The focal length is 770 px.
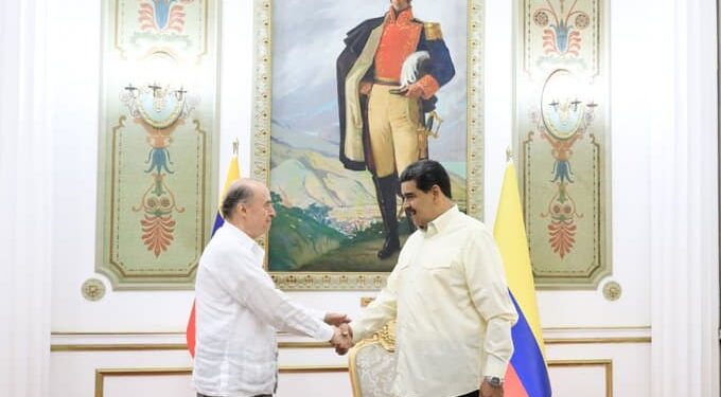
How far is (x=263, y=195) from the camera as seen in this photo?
9.22 ft

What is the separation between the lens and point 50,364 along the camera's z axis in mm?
4051

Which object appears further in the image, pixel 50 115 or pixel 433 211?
pixel 50 115

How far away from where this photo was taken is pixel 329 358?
4.29 metres

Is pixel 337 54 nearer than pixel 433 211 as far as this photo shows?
No

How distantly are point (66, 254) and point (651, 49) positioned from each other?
3567 mm

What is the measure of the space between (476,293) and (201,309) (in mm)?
962

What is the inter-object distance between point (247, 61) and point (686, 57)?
8.12ft

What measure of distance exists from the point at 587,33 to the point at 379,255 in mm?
1854

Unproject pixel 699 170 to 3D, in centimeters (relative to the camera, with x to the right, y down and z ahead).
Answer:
(189, -15, 429)

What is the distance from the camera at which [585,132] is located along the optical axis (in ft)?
15.1

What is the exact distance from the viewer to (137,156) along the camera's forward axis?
4.20 m

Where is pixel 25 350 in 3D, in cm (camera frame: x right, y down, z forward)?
(-163, 74, 373)

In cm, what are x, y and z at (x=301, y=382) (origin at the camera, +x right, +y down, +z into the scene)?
(-33, 102, 425)

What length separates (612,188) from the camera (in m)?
4.60

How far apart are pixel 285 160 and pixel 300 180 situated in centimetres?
14

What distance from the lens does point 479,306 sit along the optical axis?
2674 mm

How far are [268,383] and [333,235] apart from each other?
176 cm

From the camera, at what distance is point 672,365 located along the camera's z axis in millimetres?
4402

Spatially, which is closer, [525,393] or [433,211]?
[433,211]

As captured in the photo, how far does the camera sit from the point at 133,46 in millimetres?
4230
